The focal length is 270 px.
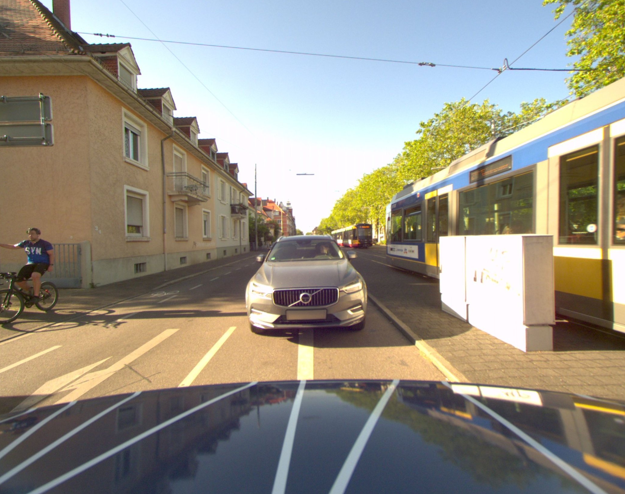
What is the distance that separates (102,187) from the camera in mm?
9566

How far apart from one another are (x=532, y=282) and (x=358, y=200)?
64817 mm

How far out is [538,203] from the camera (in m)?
4.43

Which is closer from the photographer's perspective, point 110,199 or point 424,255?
point 424,255

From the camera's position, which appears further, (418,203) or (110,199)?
(110,199)

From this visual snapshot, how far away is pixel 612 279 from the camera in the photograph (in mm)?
3321

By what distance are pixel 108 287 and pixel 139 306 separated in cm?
354

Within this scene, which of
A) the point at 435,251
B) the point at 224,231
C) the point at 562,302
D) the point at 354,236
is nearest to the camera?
the point at 562,302

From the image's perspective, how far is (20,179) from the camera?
8807 mm

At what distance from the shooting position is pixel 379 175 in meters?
48.8

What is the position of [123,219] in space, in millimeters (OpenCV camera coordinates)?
(-7568, -1077, 10670)

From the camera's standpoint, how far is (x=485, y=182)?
5.66 meters

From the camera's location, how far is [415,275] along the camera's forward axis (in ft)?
29.9

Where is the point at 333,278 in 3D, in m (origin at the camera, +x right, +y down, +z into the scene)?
(0.31, 0.51, 4.40)

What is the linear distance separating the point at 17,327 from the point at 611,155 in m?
10.2

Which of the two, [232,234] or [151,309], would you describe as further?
[232,234]

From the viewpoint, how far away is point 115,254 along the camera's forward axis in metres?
10.2

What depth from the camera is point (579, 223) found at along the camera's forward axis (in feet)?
12.1

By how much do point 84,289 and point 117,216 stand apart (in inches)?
120

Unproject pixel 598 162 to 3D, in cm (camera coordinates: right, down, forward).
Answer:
(355, -106, 354)

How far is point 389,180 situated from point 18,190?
1634 inches

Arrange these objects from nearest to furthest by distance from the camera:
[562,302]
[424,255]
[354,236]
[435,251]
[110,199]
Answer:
[562,302], [435,251], [424,255], [110,199], [354,236]

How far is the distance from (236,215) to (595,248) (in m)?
25.4
